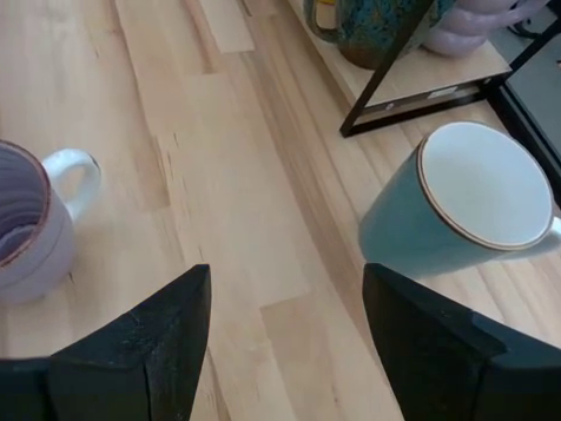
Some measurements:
* **the surface at [448, 196] observed depth:** 9.8 in.
* **the surface at [266, 223] z-depth:** 13.4 in.
* **the surface at [424, 206] z-depth:** 9.9 in.
* **camera range to the surface at [547, 339]:** 14.0 in.
* **the surface at [63, 218] camera range:** 8.7 in.
* **the surface at [257, 89] range from camera:** 15.8 in.
* **lens-to-surface at [457, 113] distance:** 17.7 in.
